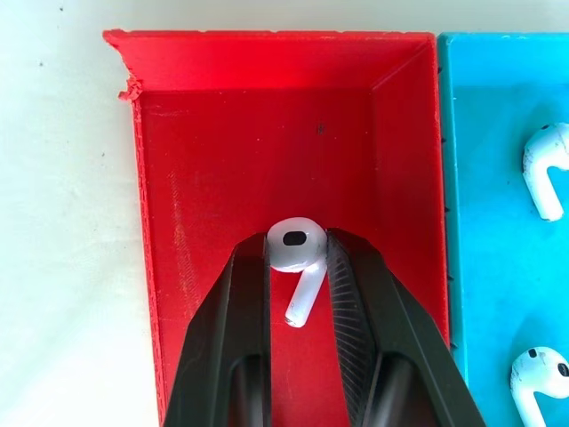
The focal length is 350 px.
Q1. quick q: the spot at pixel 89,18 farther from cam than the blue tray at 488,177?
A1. no

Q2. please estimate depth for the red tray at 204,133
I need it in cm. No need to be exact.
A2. approx. 11 cm

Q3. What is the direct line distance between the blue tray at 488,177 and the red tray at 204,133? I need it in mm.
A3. approx. 107 mm

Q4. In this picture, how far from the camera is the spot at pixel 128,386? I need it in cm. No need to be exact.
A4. approx. 12 cm

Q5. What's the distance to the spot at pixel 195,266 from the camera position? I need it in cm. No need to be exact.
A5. approx. 12 cm

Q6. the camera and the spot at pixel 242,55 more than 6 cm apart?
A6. yes

